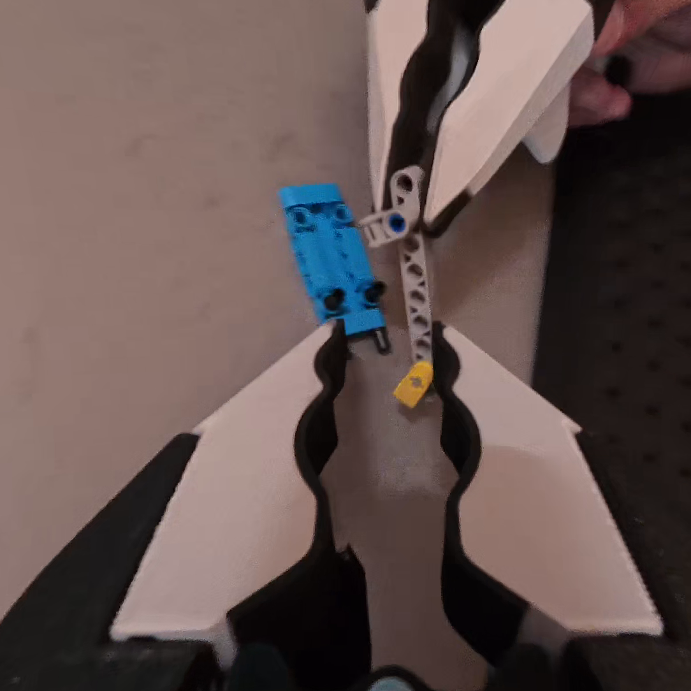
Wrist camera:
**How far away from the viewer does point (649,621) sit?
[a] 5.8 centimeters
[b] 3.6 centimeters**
a

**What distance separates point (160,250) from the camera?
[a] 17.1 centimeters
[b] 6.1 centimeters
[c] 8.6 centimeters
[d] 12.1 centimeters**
a

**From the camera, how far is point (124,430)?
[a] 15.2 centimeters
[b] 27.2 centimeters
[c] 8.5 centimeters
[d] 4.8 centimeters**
a

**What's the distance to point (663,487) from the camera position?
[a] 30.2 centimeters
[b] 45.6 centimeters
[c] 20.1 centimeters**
c

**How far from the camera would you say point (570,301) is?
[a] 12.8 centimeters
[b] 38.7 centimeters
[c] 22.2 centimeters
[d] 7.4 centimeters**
c

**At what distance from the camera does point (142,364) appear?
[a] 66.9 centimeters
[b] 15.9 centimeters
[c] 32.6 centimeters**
b

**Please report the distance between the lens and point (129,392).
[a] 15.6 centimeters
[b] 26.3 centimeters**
a

